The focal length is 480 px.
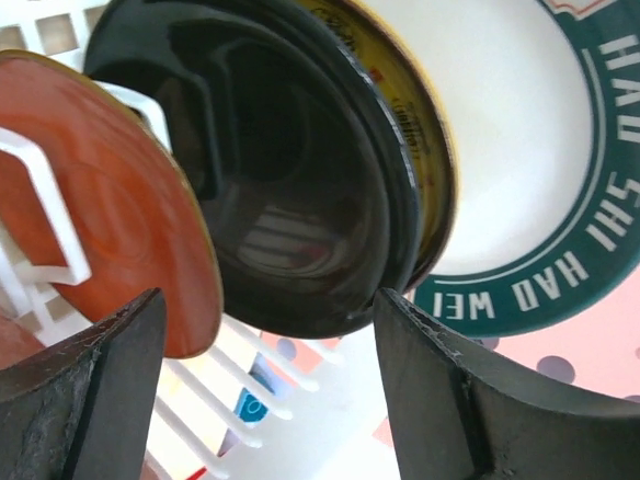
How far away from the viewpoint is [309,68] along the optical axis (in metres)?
0.138

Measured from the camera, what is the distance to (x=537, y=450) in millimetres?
60

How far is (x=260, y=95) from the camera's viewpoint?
0.513 ft

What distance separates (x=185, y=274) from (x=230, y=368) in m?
0.114

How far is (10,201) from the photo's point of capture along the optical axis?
0.552ft

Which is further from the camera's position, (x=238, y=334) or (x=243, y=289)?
(x=238, y=334)

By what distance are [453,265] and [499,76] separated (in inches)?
3.69

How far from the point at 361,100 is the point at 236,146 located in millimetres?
61

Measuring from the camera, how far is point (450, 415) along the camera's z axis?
0.088m

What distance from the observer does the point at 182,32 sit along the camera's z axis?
15.0 cm

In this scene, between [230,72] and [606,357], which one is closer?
[230,72]

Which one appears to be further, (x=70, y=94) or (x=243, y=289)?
(x=243, y=289)

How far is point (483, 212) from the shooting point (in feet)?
0.689

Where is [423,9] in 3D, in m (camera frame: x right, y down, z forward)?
(0.038, -0.085, 0.176)

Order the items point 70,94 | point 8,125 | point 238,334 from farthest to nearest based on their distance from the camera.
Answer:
point 238,334 > point 8,125 > point 70,94

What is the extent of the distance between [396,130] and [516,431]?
0.089m

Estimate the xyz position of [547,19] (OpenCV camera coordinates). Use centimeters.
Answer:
(7.2, -7.0, 15.5)

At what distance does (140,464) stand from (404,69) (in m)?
0.130

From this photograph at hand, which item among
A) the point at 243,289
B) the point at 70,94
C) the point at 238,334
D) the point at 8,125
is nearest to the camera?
the point at 70,94

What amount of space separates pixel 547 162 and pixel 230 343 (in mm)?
181

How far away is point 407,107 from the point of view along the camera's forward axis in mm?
145

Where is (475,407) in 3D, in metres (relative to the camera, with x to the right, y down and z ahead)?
(0.025, 0.027, 0.079)

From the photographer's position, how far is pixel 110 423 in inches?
3.73
